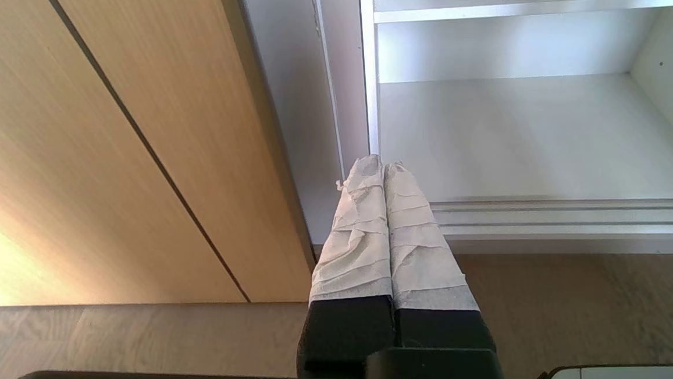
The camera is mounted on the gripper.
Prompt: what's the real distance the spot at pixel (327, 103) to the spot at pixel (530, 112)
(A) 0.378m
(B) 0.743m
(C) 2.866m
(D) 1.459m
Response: B

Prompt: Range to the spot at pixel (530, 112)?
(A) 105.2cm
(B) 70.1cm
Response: A

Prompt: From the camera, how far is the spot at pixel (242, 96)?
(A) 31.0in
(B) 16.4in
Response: B

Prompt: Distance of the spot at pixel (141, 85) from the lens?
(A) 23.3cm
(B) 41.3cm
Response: B

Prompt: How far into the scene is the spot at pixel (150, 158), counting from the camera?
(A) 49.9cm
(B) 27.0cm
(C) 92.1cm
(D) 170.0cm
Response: A

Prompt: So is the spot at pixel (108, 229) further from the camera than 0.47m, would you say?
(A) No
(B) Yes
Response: B

